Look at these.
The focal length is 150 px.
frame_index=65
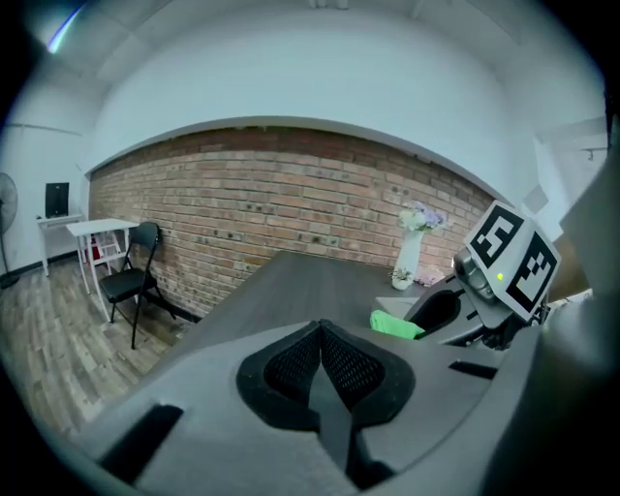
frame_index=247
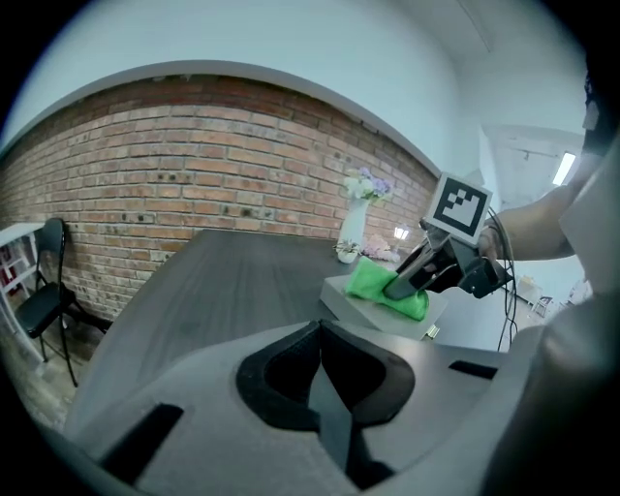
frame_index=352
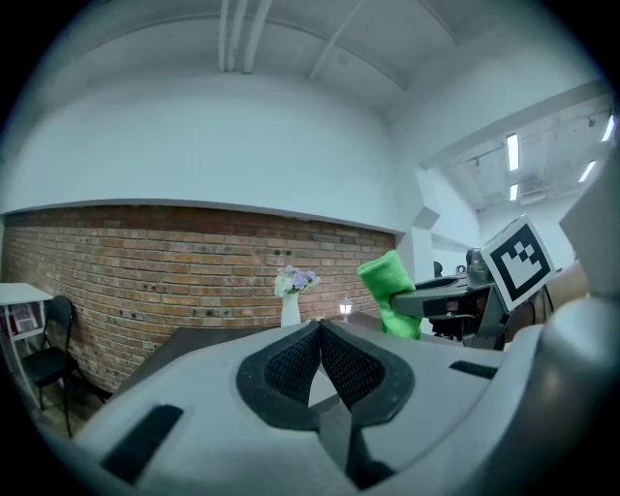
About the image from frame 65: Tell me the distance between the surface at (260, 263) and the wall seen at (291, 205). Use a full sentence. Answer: distance from the surface at (260, 263) to the wall seen at (291, 205) is roughly 37.8 centimetres
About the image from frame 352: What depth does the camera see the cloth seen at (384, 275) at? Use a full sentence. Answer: The depth of the cloth seen at (384, 275) is 17.8 centimetres.
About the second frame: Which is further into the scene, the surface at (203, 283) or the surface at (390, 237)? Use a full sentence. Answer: Out of the surface at (203, 283) and the surface at (390, 237), the one further from the camera is the surface at (390, 237).
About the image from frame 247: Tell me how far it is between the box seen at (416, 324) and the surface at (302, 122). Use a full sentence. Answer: Between the box seen at (416, 324) and the surface at (302, 122), the distance is 80.5 centimetres.
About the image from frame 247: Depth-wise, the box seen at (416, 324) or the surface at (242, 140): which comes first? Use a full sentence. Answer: Of the two, the box seen at (416, 324) and the surface at (242, 140), the one nearest the camera is the box seen at (416, 324).
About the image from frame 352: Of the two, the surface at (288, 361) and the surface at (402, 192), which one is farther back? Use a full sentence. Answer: Comparing how far the surface at (288, 361) and the surface at (402, 192) are from the camera, the farther is the surface at (402, 192).
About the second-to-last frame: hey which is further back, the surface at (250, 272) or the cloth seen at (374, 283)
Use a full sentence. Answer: Of the surface at (250, 272) and the cloth seen at (374, 283), the one with the larger depth is the surface at (250, 272).
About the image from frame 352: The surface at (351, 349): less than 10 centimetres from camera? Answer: yes
